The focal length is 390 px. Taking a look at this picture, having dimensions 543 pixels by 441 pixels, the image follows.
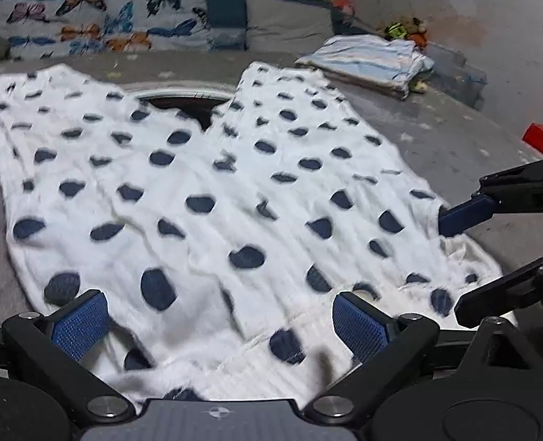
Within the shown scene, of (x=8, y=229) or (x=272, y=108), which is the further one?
(x=272, y=108)

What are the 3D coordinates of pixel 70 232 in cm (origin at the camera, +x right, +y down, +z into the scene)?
(-11.2, 0.8, 19.6)

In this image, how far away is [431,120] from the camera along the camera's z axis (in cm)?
55.6

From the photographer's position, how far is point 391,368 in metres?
0.076

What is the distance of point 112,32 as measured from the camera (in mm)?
1639

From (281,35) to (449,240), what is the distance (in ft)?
7.001

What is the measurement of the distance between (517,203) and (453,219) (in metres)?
0.053

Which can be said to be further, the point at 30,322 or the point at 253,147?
the point at 253,147

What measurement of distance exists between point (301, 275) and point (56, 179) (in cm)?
18.2

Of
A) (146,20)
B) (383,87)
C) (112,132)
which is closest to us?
(112,132)

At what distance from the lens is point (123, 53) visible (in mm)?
566

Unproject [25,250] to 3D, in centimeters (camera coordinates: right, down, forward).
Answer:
(-13.2, 1.8, 17.8)

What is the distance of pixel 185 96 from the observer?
0.438 meters

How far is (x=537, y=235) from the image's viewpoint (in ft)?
1.082

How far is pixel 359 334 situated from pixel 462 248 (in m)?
0.182

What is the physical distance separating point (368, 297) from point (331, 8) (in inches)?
99.06

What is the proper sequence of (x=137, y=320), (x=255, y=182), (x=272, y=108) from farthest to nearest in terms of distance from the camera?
(x=272, y=108) > (x=255, y=182) > (x=137, y=320)

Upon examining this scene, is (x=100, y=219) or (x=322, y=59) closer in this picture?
(x=100, y=219)

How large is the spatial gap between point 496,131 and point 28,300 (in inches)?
28.94

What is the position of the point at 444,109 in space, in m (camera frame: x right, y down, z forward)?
(0.323, -0.195, 0.639)

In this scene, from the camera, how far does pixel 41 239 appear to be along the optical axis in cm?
18.5

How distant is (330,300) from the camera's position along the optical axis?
19.8 centimetres

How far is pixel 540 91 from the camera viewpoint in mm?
1500
